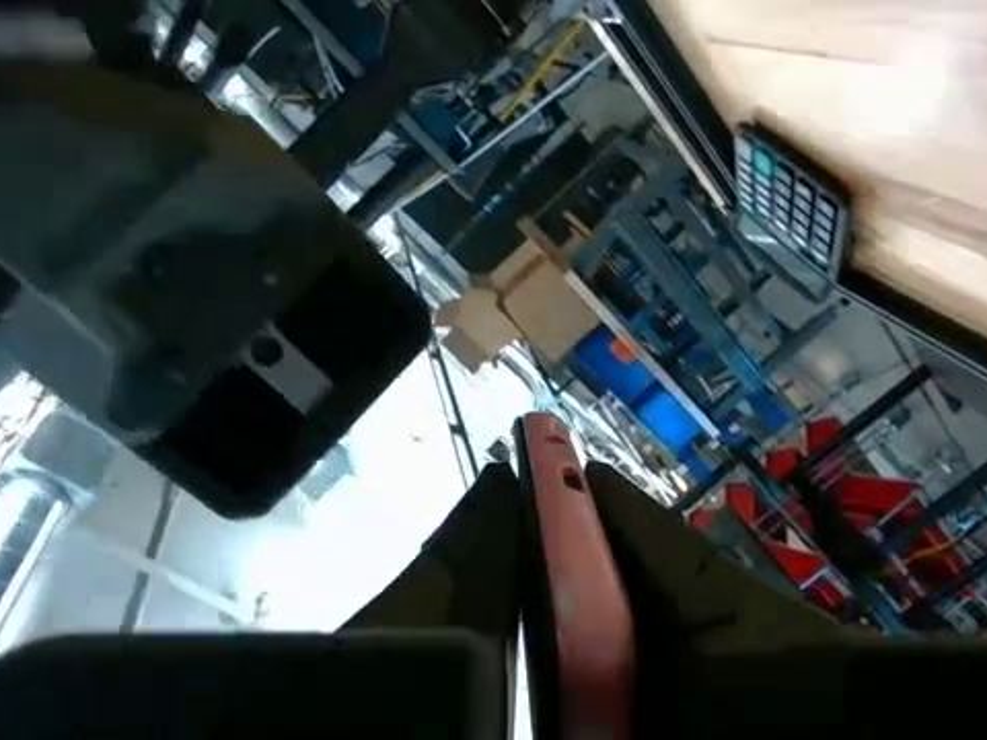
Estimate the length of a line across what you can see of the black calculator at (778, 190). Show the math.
Actual span ≈ 12.1 cm
Edges: (737, 159), (847, 242)
Span in pixels = √((847 − 737)² + (242 − 159)²) = 138 px
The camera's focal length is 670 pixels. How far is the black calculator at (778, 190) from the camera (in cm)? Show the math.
Distance from the camera = focal length × actual span / span in pixels = 670 × 12.1 / 138 = 58.7 cm
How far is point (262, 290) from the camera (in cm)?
13.6
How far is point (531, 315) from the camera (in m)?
3.381
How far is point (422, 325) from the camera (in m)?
0.153
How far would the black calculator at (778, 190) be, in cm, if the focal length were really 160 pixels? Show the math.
Distance from the camera = focal length × actual span / span in pixels = 160 × 12.1 / 138 = 14.0 cm
